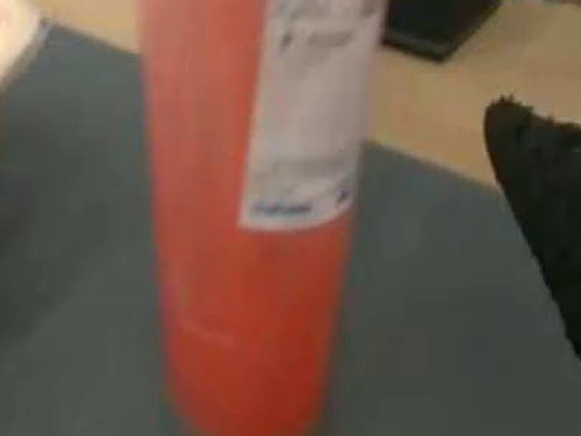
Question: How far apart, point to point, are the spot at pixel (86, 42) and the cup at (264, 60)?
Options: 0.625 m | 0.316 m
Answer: 0.316 m

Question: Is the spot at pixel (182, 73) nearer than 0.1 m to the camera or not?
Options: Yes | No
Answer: No

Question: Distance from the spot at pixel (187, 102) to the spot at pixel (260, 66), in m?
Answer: 0.021 m

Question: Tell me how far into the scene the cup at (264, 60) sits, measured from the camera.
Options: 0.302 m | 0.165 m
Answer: 0.165 m

